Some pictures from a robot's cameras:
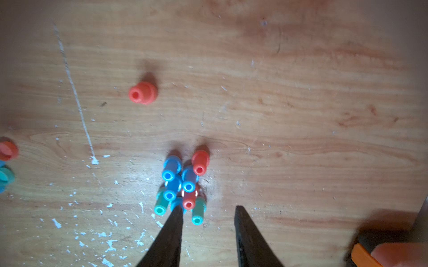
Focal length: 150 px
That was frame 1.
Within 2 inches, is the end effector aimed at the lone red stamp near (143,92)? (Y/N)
N
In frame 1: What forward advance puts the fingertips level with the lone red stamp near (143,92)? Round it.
4 inches
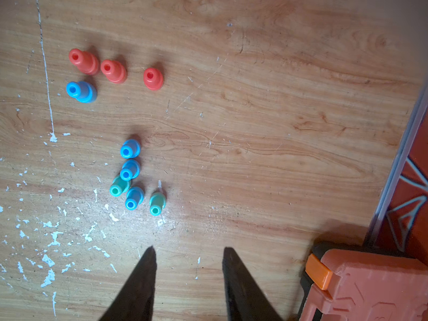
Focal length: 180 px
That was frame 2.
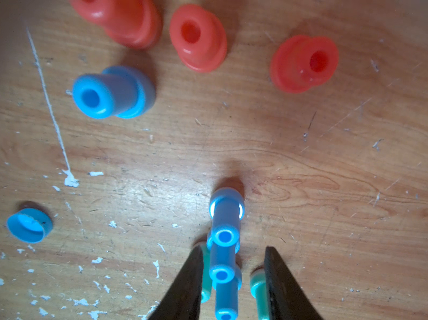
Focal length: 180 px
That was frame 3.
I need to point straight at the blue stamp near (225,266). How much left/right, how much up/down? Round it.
Left: 0 inches / down: 1 inch
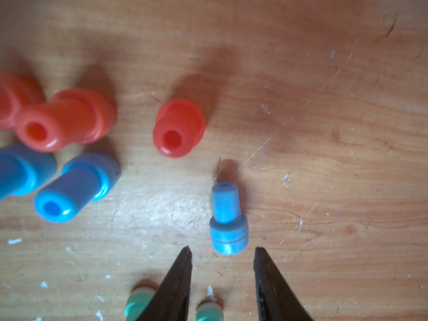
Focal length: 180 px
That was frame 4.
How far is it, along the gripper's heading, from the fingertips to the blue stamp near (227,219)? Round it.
1 inch
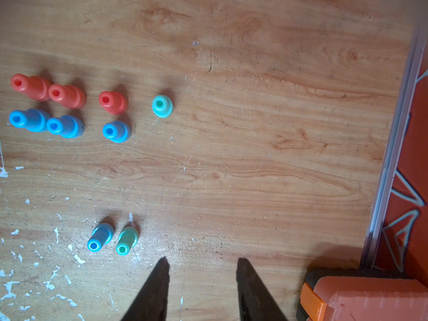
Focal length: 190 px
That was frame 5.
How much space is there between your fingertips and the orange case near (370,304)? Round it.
12 inches
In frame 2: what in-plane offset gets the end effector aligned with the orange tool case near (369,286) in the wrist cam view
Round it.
Right: 11 inches / down: 8 inches
